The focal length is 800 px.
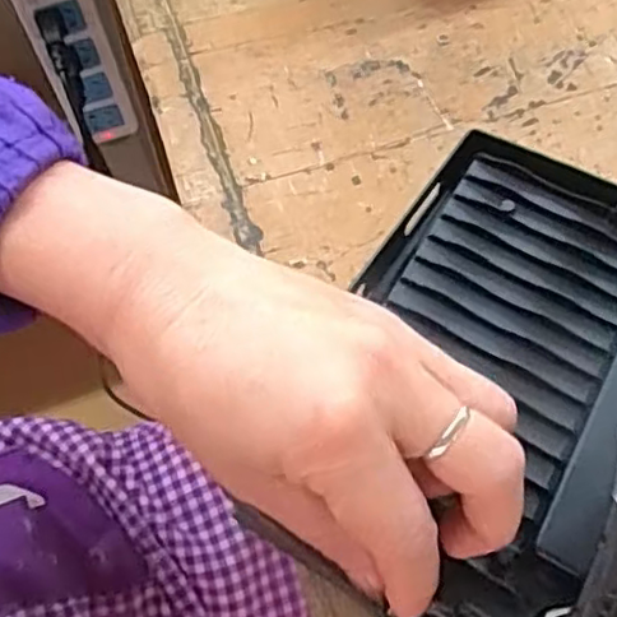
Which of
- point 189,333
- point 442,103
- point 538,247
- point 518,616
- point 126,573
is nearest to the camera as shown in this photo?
point 189,333

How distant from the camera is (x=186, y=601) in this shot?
0.449m

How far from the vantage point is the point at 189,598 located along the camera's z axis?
450 mm

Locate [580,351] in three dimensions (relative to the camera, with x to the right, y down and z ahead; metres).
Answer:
(0.101, 0.015, 0.297)

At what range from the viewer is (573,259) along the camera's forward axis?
0.314 m

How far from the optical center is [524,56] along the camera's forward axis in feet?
1.246

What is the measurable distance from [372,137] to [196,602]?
0.850 feet

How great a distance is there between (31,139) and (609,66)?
0.272 metres

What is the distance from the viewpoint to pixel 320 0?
1.325ft

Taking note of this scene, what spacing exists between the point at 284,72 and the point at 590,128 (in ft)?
0.491

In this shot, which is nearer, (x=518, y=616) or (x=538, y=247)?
(x=518, y=616)

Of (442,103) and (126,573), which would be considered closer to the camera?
(442,103)

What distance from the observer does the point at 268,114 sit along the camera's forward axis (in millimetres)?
373

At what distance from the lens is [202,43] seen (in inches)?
15.41

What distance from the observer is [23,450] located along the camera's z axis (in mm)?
488

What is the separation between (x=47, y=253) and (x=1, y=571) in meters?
0.202

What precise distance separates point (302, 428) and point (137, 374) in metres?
0.058

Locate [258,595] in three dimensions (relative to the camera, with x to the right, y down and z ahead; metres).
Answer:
(-0.026, 0.150, 0.463)

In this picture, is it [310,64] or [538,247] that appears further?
[310,64]

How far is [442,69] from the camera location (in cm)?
37.8

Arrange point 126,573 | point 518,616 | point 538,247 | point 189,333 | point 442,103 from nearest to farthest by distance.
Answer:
point 189,333
point 518,616
point 538,247
point 442,103
point 126,573

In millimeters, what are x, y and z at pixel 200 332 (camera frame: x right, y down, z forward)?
(-30, 5, 233)

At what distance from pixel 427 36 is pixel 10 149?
0.220m
